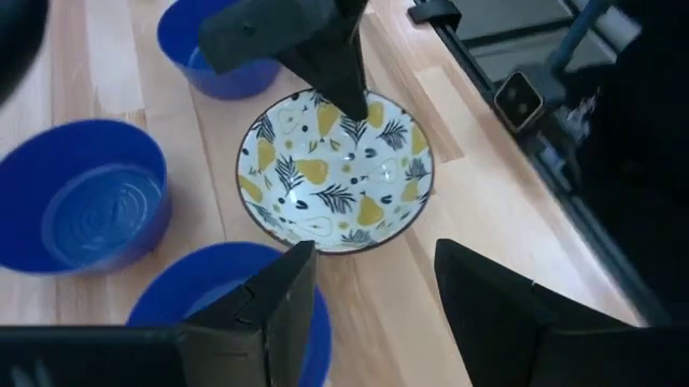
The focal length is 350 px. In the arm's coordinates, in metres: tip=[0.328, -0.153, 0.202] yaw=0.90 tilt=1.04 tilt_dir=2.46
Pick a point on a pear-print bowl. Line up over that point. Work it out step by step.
Pear-print bowl: at (336, 172)
Going straight down, the gripper lands at: (359, 376)
Offset right in the image ≈ -0.017 m
Offset up in the image ≈ 0.127 m
Image right, in the arm's axes = (cos(yaw), sin(yaw)) = (cos(0.90), sin(0.90)) = (0.622, 0.783)
Image up, in the arm's axes = (-sin(yaw), cos(yaw)) = (-0.783, 0.622)
Move = offset right · image right + offset up · image up = -0.017 · (0.622, 0.783) + 0.127 · (-0.783, 0.622) = (-0.110, 0.066) m
Target = tip + move = (0.328, -0.153) + (-0.110, 0.066) = (0.218, -0.087) m
Distance to move = √((-0.110)² + 0.066²) = 0.128 m
Already lined up (within 0.02 m)? 0.128 ≥ 0.02, so no
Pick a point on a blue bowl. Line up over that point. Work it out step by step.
Blue bowl: at (87, 208)
Going straight down, the gripper lands at: (359, 376)
Offset right in the image ≈ -0.216 m
Offset up in the image ≈ 0.115 m
Image right, in the arm's axes = (cos(yaw), sin(yaw)) = (cos(0.90), sin(0.90)) = (0.622, 0.783)
Image up, in the arm's axes = (-sin(yaw), cos(yaw)) = (-0.783, 0.622)
Move = offset right · image right + offset up · image up = -0.216 · (0.622, 0.783) + 0.115 · (-0.783, 0.622) = (-0.224, -0.098) m
Target = tip + move = (0.328, -0.153) + (-0.224, -0.098) = (0.104, -0.251) m
Distance to move = √((-0.224)² + (-0.098)²) = 0.244 m
Already lined up (within 0.02 m)? 0.244 ≥ 0.02, so no
